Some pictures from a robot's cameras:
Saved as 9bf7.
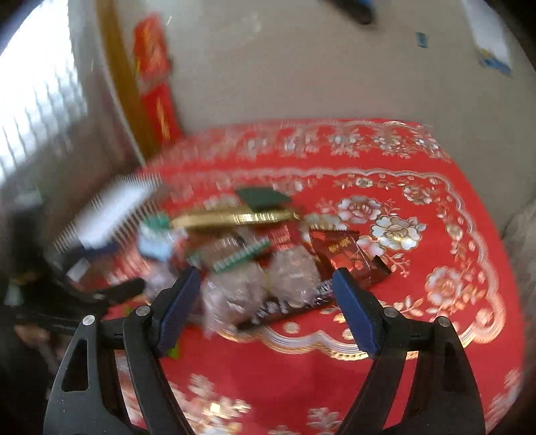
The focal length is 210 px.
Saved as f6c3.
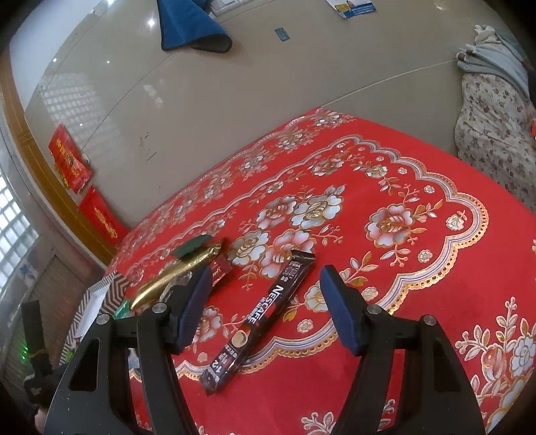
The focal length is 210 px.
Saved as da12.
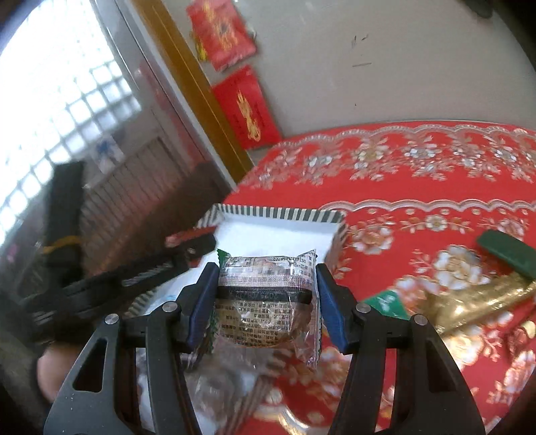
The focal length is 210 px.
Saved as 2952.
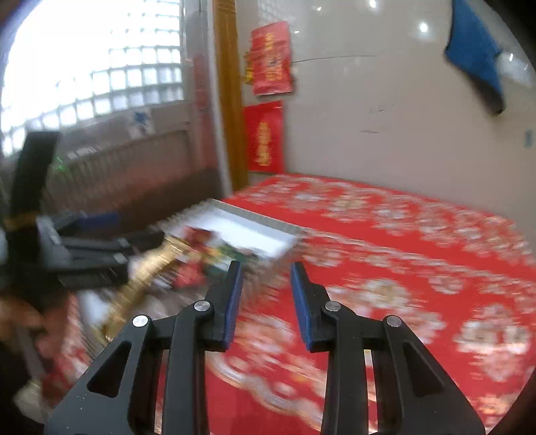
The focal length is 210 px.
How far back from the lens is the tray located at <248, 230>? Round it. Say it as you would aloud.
thirty-seven centimetres

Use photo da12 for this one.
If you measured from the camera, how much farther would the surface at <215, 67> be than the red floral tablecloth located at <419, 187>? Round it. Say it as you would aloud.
twenty-seven centimetres

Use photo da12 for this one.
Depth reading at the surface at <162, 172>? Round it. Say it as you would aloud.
fifty-two centimetres

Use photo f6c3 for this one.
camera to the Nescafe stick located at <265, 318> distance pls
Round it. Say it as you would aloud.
fourteen centimetres

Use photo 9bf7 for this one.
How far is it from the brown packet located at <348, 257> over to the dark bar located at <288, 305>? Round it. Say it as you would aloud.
six centimetres

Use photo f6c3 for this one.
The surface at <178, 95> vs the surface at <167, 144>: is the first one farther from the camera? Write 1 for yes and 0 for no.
0

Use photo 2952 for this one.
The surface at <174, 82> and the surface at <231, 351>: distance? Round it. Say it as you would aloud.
seventy-one centimetres

